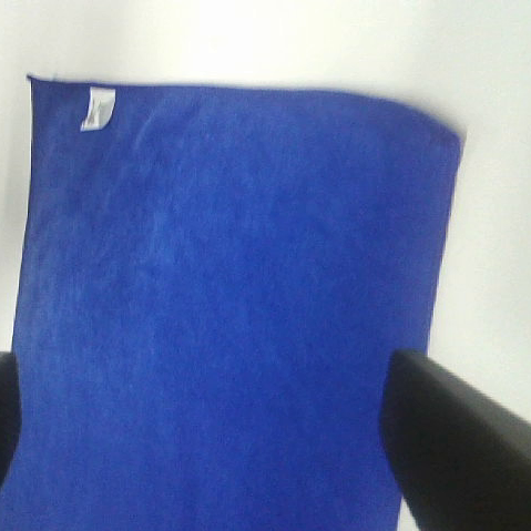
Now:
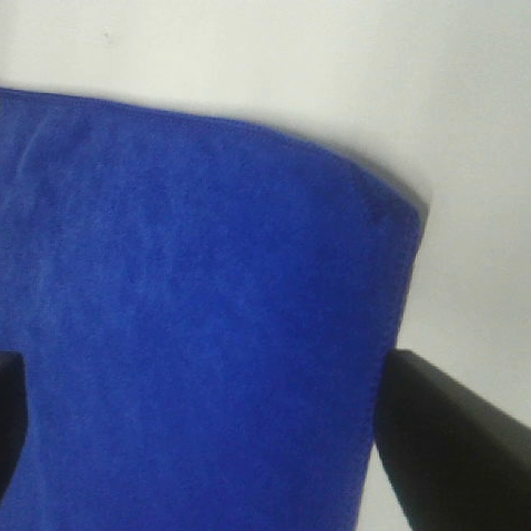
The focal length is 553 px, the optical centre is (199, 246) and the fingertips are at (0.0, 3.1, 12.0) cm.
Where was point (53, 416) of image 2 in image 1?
[169, 335]
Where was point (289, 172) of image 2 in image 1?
[365, 121]
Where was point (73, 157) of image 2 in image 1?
[184, 132]
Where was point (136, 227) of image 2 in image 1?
[241, 177]
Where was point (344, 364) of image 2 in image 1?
[410, 251]
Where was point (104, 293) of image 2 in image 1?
[213, 231]
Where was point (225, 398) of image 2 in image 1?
[319, 292]
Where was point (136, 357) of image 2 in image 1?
[243, 275]
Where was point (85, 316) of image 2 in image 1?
[197, 251]
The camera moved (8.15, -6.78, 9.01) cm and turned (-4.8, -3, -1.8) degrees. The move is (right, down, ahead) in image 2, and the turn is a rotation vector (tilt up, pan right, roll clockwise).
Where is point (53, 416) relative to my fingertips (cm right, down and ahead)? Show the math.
Match in image 1: (169, 335)
Lens distortion: small
Corrected for the turn = (169, 335) rotated by (4.8, 3, 1.8) degrees = (196, 287)
Shift in x = 196 - 53 = 143 px
Pixels from centre = 196 - 199 = -3 px
Depth = (focal length * move right - pixels from centre * move ahead) / shift = (553 * 8.15 - (-3) * 9.01) / 143 = (4506.95 - (-27.03)) / 143 = 4533.98 / 143 = 31.7 cm
Right of the camera: about -8.3 cm
Down from the camera: about 9.6 cm
Offset = (right, down, depth) - fingertips = (-8.3, 9.6, 31.7) - (0.0, 3.1, 12.0) = (-8.3, 6.5, 19.7) cm
Would the fingertips close on that exact spot? no
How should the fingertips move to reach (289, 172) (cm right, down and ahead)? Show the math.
Match in image 1: (365, 121)
Lens distortion: small
Corrected for the turn = (365, 121) rotated by (4.8, 3, 1.8) degrees = (406, 75)
Shift in x = 406 - 289 = 117 px
Pixels from centre = 406 - 199 = 207 px
Depth = (focal length * move right - pixels from centre * move ahead) / shift = (553 * 8.15 - 207 * 9.01) / 117 = (4506.95 - 1865.07) / 117 = 2641.88 / 117 = 22.6 cm
Right of the camera = (x - centre x) * depth / focal length = (289 - 199) * 22.6 / 553 = 3.7 cm
Down from the camera = (y - centre y) * depth / focal length = (172 - 246) * 22.6 / 553 = -3.0 cm
Offset = (right, down, depth) - fingertips = (3.7, -3.0, 22.6) - (0.0, 3.1, 12.0) = (3.7, -6.1, 10.6) cm
Would the fingertips close on that exact spot? no
